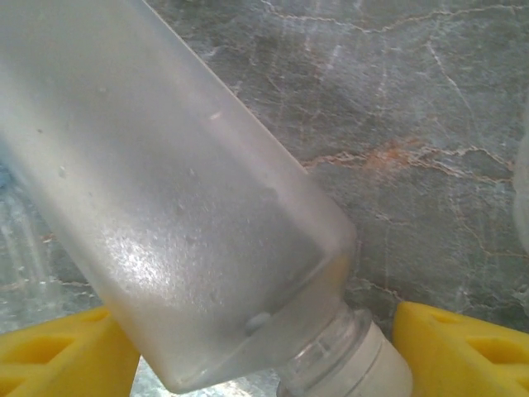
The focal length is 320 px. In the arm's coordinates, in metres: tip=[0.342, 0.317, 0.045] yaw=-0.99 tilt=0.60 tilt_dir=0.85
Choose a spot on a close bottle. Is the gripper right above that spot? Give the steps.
Close bottle: pixel (182, 215)
Going straight down, the gripper lands at: (269, 317)
Error right in the picture ≈ -0.013 m
Error up in the picture ≈ 0.028 m
Picture right, in the arm's axes = (cos(yaw), sin(yaw)) = (cos(-0.99), sin(-0.99)) = (0.549, -0.836)
Picture up, in the arm's axes = (-sin(yaw), cos(yaw)) = (0.836, 0.549)
Move = error right * picture right + error up * picture up = -0.013 * (0.549, -0.836) + 0.028 * (0.836, 0.549) = (0.016, 0.026) m
Goal = tip + move = (0.342, 0.317) + (0.016, 0.026) = (0.358, 0.343) m
Distance to move = sqrt(0.016^2 + 0.026^2) = 0.031 m
Lined up (within 0.02 m)? 0.031 >= 0.02, so no
